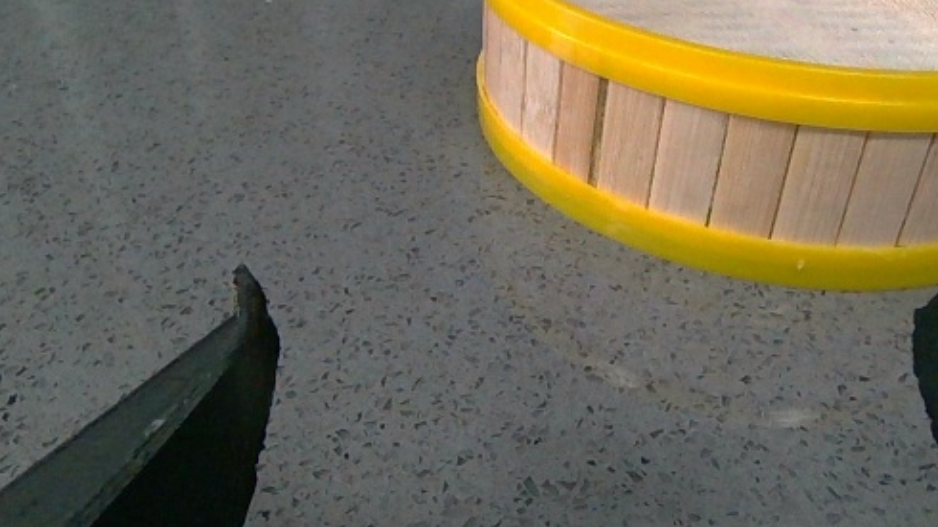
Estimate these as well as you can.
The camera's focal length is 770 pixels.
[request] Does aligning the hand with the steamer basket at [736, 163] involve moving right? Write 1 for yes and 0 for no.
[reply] 1
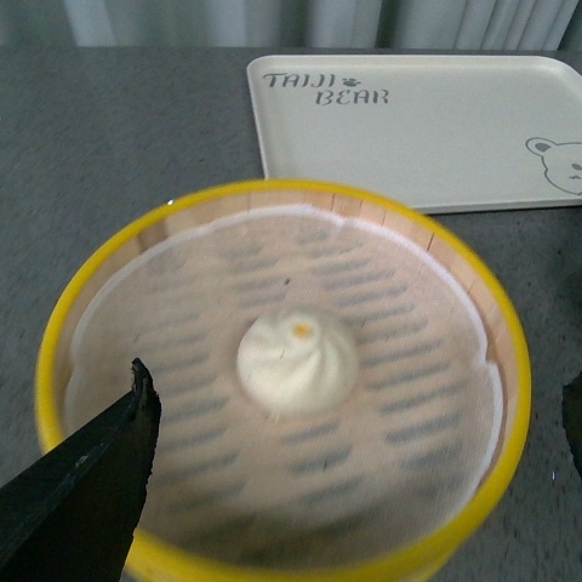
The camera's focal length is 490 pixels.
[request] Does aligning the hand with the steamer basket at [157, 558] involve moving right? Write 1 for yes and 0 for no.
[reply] 0
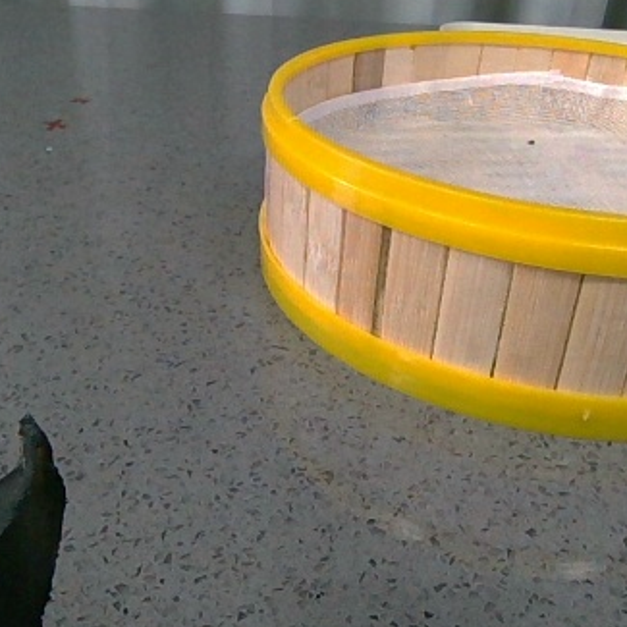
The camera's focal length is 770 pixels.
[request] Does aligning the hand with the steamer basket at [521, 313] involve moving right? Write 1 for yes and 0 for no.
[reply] 1
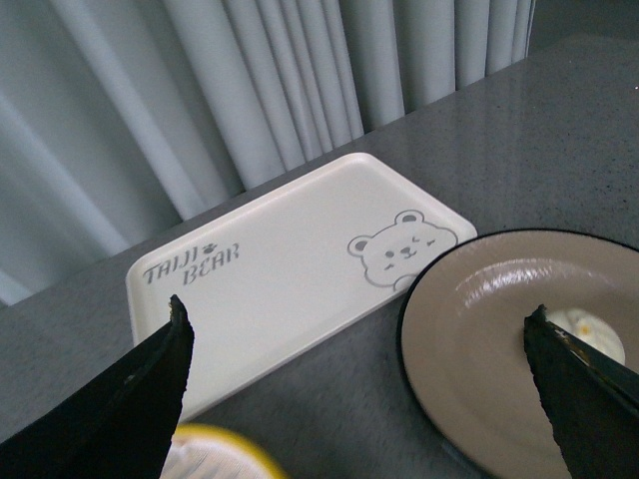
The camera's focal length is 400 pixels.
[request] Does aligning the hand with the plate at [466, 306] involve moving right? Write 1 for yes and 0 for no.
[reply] 1
